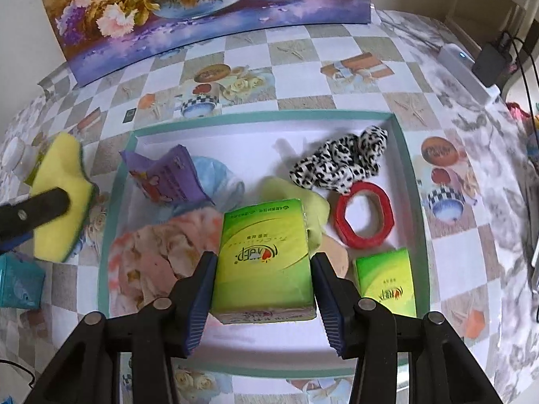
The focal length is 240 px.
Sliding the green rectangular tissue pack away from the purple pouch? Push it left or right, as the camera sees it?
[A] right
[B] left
A
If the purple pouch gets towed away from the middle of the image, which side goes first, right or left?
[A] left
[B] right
A
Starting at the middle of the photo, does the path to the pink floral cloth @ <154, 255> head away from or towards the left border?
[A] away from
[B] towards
B
